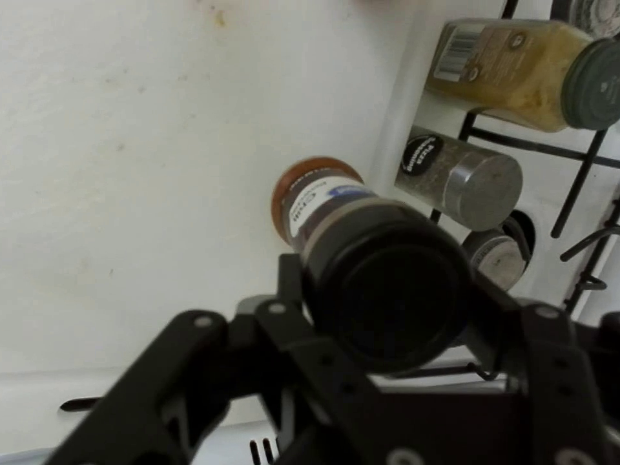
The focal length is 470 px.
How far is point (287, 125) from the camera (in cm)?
25.0
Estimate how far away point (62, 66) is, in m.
0.201
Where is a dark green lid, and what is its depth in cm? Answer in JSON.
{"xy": [603, 85], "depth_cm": 22.9}
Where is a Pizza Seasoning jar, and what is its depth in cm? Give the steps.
Location: (458, 177)
Edges: (400, 164), (516, 201)
Size in the image = sqrt((516 - 400)^2 + (201 - 164)^2) = 122 px
Physical size: about 6.9 cm
Depth = focal length * physical size / size in the image = 470 * 6.9 / 122 = 26.6 cm
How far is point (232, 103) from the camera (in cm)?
23.4
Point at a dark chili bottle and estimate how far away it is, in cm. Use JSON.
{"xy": [320, 203], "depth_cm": 17.5}
